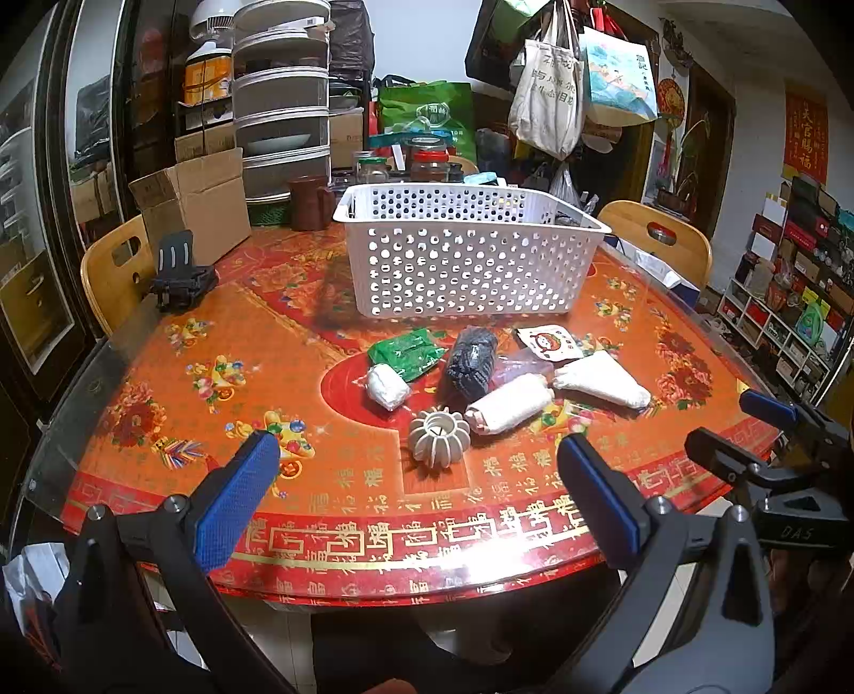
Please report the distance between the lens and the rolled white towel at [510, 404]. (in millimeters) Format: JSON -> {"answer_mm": 241}
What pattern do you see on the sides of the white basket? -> Its sides are covered in rows of small holes.
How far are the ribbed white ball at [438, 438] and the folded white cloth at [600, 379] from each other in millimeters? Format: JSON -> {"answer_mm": 170}
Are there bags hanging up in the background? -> Yes, there are.
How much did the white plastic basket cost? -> I can't tell its price.
